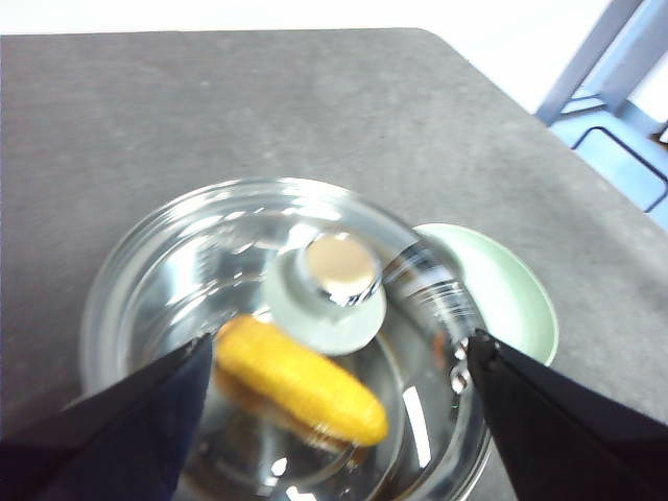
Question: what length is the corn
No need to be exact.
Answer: Roughly 4in

